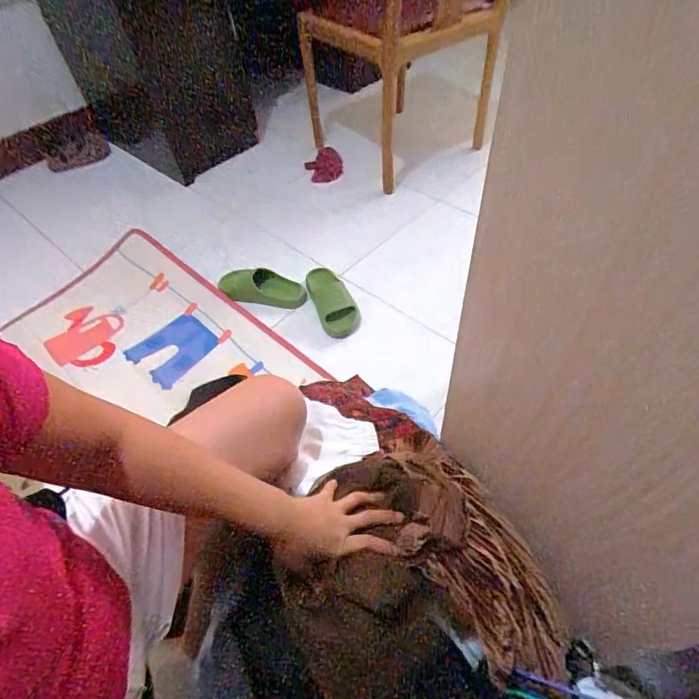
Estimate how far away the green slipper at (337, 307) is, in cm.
122.1
